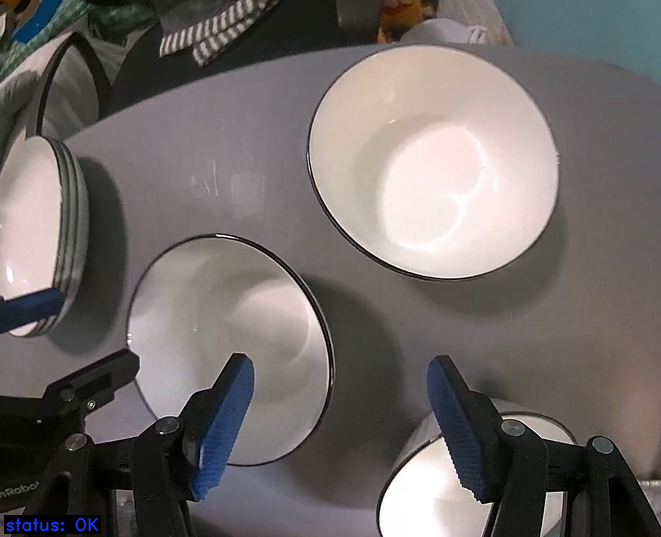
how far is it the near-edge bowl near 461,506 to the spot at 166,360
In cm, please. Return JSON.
{"result_cm": 20.2}
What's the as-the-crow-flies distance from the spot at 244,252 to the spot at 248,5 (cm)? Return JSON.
{"result_cm": 48.7}
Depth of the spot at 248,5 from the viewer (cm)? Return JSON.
{"result_cm": 39.5}
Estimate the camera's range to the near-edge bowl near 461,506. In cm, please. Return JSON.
{"result_cm": 16.0}
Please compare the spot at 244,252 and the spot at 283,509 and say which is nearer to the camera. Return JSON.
{"result": "spot at 244,252"}
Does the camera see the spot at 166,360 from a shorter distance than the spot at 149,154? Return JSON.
{"result": true}
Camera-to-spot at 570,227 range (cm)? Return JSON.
{"result_cm": 16.3}
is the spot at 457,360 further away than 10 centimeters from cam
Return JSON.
{"result": true}
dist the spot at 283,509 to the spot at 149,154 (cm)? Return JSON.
{"result_cm": 27.6}
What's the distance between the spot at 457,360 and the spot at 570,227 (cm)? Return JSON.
{"result_cm": 10.9}
